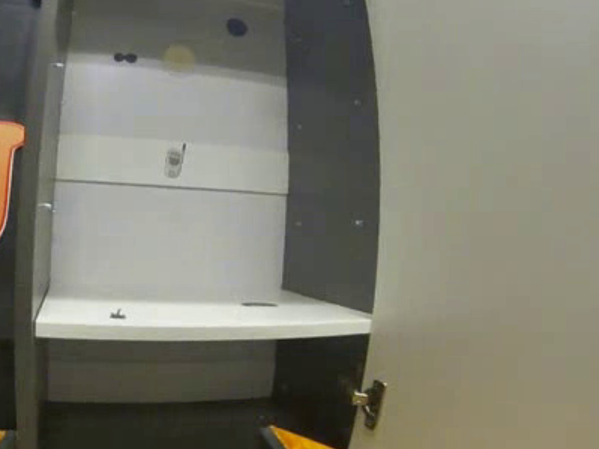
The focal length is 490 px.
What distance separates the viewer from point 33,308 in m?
0.335

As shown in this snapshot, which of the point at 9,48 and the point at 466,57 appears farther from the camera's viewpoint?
the point at 9,48

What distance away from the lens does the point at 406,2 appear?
0.443m

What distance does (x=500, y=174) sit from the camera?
359 millimetres

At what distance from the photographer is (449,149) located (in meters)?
0.409

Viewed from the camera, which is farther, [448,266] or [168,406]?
[168,406]

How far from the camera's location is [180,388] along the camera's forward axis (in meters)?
0.628

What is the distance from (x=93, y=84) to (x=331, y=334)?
49.5 centimetres

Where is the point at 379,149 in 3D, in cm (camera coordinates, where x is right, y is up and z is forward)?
(8.9, 9.0, 50.9)

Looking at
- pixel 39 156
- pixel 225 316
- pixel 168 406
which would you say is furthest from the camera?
pixel 168 406

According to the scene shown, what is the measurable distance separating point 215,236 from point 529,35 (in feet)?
1.710

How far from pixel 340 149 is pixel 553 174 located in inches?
12.53

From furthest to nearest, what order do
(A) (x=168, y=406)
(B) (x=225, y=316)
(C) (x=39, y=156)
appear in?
(A) (x=168, y=406)
(B) (x=225, y=316)
(C) (x=39, y=156)

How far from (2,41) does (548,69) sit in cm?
92.5

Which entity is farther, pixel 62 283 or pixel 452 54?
pixel 62 283

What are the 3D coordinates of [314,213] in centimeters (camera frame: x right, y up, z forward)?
(2.1, 1.6, 65.1)

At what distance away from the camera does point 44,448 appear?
417mm

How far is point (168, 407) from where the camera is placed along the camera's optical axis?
1.973ft

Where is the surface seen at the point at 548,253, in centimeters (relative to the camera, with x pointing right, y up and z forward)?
(18.4, -2.2, 31.4)

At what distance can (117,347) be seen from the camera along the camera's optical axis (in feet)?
1.918

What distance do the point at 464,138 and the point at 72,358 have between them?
1.793 feet

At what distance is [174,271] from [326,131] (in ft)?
1.007

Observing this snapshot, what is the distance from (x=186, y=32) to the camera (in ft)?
2.208
